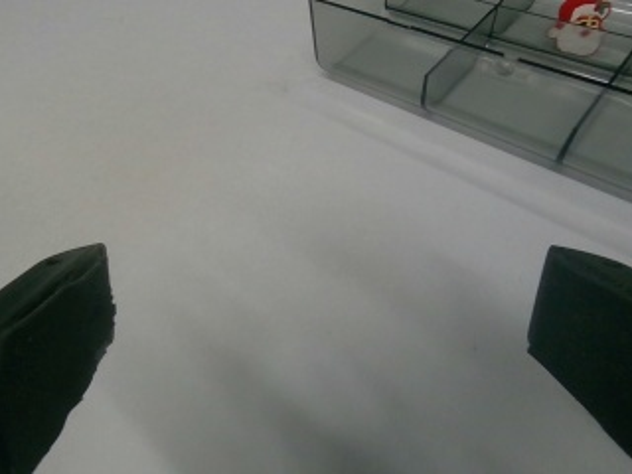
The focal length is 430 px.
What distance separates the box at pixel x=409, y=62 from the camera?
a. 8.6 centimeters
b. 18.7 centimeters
b

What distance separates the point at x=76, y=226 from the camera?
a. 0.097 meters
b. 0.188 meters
b

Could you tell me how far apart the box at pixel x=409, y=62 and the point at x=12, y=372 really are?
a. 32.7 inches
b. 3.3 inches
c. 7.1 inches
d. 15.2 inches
c

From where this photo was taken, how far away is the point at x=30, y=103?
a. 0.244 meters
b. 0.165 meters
a

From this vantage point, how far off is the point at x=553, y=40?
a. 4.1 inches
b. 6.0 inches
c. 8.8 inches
c

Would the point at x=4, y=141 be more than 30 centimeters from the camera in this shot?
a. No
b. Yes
a

